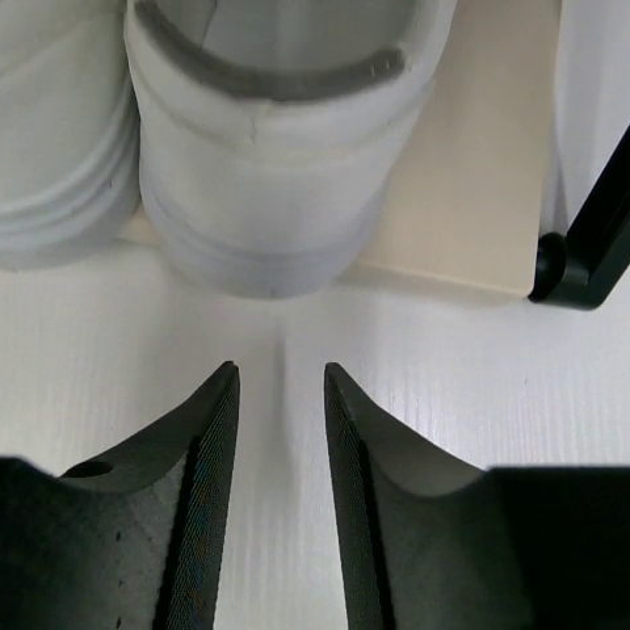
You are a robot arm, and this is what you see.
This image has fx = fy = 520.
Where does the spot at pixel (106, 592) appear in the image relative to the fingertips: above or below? below
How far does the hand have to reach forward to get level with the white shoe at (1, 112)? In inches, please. 0.4 in
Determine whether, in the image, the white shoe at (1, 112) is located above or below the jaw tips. above
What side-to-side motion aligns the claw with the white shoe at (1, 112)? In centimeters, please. 5.2 cm to the left
